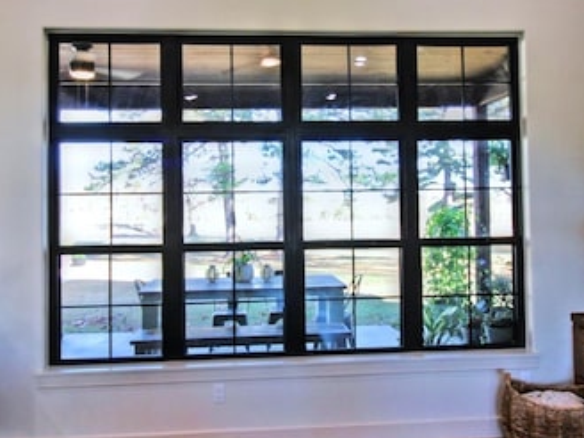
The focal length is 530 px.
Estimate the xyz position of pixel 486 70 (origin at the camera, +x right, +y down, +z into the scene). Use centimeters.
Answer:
(133, -102, 362)

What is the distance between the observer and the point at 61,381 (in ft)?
10.5

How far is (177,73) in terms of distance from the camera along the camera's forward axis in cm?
337

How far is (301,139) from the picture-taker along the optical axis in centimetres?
346

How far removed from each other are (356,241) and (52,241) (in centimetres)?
195

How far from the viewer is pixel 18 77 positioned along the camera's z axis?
10.5 ft

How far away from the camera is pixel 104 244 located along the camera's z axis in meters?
3.35

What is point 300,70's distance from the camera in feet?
11.3

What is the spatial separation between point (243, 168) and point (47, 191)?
4.03 feet

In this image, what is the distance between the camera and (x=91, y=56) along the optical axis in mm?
3357

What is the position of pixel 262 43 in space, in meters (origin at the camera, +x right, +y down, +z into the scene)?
(-0.19, -1.15, 3.43)

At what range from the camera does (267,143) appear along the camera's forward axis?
3452 mm

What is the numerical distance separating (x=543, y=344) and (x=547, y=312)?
0.21m

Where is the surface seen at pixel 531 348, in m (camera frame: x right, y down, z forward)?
(1.57, 0.85, 3.53)

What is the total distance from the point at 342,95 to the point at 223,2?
966 millimetres

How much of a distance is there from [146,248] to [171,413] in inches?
40.8

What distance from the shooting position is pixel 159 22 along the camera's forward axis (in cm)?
327

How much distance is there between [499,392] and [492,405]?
0.09 m
